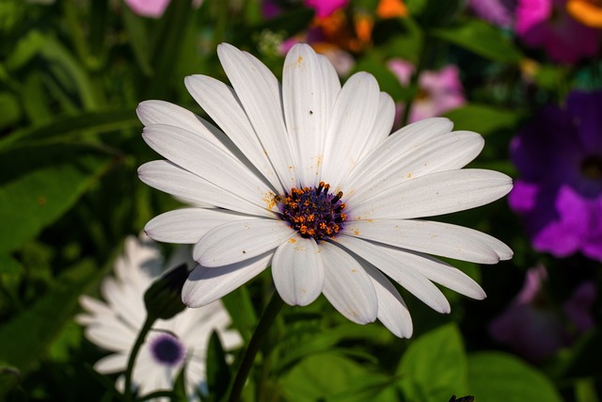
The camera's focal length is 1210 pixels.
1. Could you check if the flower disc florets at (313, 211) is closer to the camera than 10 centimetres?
no
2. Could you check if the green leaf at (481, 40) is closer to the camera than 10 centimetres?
no
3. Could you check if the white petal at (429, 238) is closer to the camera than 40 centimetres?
yes
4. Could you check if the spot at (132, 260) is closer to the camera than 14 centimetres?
no
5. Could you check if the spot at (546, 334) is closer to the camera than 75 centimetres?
yes
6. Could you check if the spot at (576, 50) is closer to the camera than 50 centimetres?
yes
